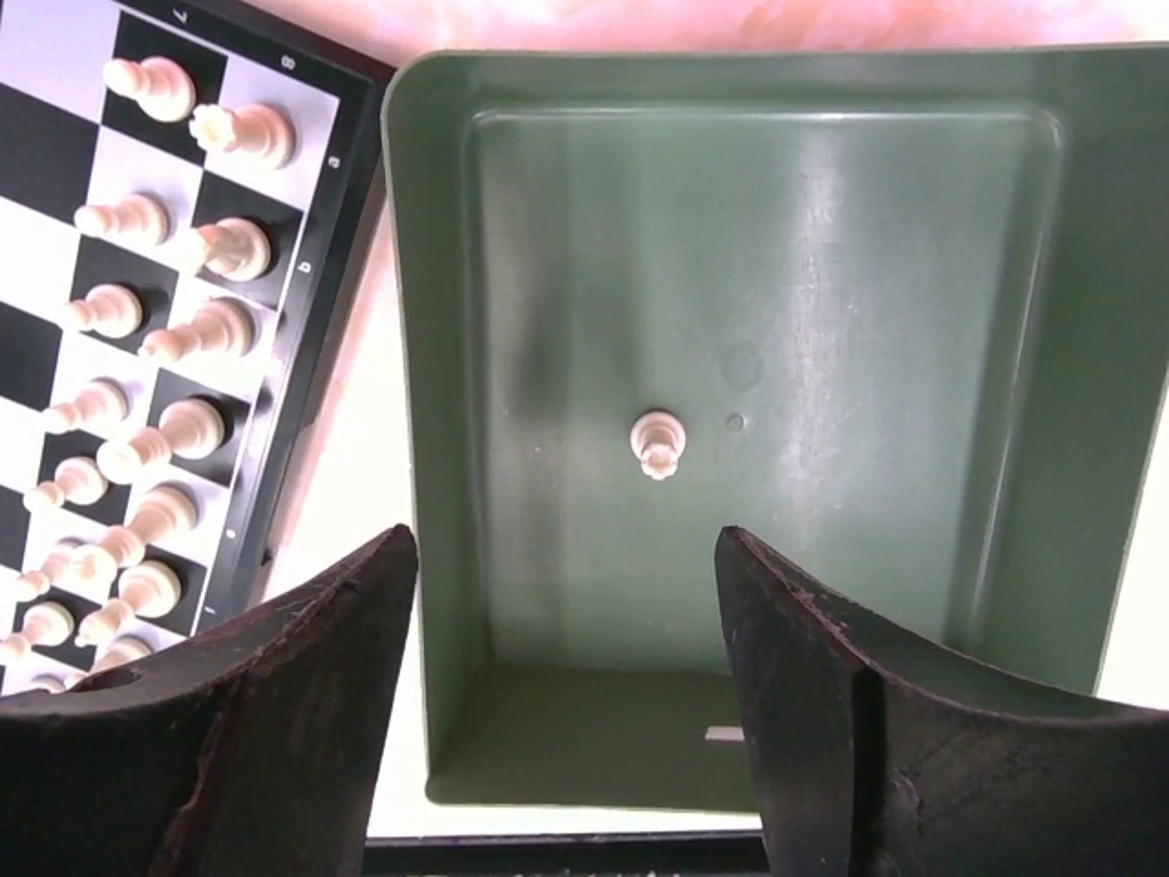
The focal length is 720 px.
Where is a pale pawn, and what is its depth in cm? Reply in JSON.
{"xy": [189, 430], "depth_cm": 21.9}
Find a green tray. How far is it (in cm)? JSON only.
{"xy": [883, 269], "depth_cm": 21.6}
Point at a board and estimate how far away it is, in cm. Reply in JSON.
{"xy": [79, 145], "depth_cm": 20.6}
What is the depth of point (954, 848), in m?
0.062
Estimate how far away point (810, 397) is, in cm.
22.9
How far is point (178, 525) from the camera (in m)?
0.234
